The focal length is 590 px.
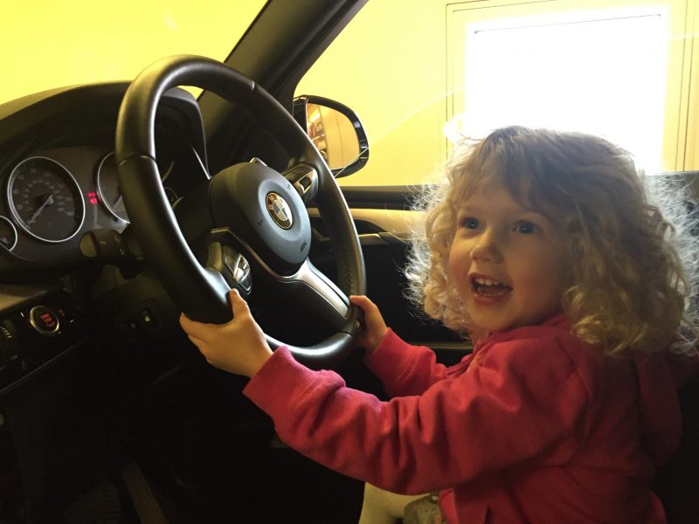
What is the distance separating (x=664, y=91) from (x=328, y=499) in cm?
216

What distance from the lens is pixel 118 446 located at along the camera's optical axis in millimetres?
1008

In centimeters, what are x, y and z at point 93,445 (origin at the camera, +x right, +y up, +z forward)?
(-41, -30, 95)

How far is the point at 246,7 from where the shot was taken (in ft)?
8.16

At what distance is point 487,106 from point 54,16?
6.16ft

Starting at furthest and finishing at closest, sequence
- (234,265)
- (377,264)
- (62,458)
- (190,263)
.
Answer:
(377,264) > (62,458) > (234,265) > (190,263)

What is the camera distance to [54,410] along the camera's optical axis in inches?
33.2

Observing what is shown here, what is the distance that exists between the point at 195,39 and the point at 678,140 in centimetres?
209

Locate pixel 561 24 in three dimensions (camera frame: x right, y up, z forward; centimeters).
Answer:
(91, 103, 255)

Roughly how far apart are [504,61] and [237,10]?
1.18 m

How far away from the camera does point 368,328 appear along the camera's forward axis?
0.94m

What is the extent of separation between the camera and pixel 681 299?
0.72 m

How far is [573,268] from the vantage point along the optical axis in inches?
27.4

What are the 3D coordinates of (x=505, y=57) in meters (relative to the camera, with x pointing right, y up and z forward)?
(0.70, 0.92, 2.64)

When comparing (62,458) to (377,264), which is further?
(377,264)

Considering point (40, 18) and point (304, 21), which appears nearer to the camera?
point (304, 21)

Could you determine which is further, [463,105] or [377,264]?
[463,105]

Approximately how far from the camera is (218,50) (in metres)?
2.58

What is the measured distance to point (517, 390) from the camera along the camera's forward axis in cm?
62

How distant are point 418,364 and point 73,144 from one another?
63 cm

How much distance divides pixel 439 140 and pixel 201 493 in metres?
1.87

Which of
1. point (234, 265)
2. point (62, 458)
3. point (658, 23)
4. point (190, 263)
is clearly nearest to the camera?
point (190, 263)

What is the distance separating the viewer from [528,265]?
2.28 ft
